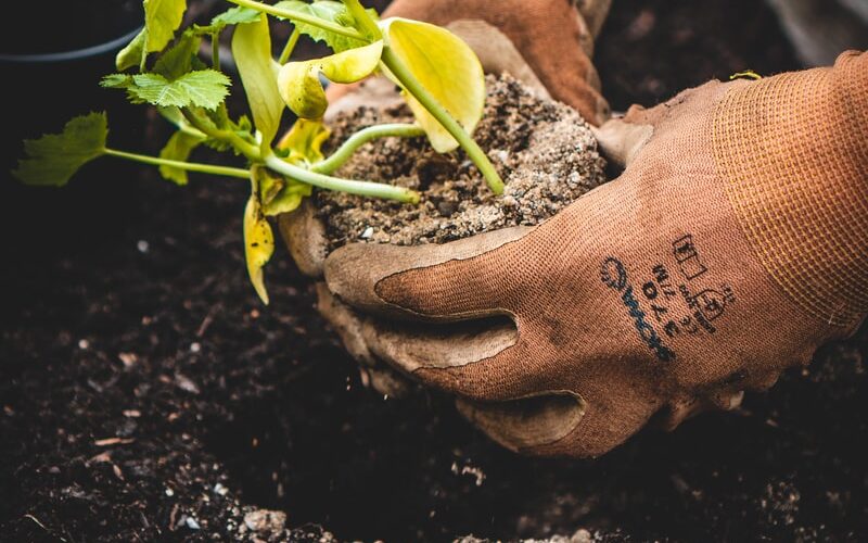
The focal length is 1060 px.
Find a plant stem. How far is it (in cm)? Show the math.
Position in the image: (341, 182)
Endpoints: (266, 165), (418, 200)
Apparent size = sqrt((418 - 266)^2 + (200 - 165)^2) = 156 px
True size: about 5.8 cm
Depth = focal length * true size / apparent size = 1060 * 5.8 / 156 = 39.4 cm
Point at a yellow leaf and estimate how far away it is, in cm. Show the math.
Position in the image: (438, 75)
Endpoints: (409, 20), (469, 133)
Apparent size = sqrt((469 - 409)^2 + (133 - 20)^2) = 128 px
True size: about 4.7 cm
Depth = focal length * true size / apparent size = 1060 * 4.7 / 128 = 38.9 cm
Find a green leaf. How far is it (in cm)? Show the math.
Position in the image: (258, 77)
Endpoints: (249, 24), (270, 146)
Apparent size = sqrt((270 - 249)^2 + (146 - 24)^2) = 124 px
True size: about 4.4 cm
Depth = focal length * true size / apparent size = 1060 * 4.4 / 124 = 37.6 cm
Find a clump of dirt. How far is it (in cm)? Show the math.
Position in the image: (456, 184)
Endpoints: (319, 203), (595, 142)
Apparent size = sqrt((595 - 319)^2 + (203 - 142)^2) = 283 px
True size: about 10.7 cm
Depth = focal length * true size / apparent size = 1060 * 10.7 / 283 = 40.1 cm
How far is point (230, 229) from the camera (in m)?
0.53
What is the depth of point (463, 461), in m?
0.42
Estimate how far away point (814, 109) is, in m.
0.33
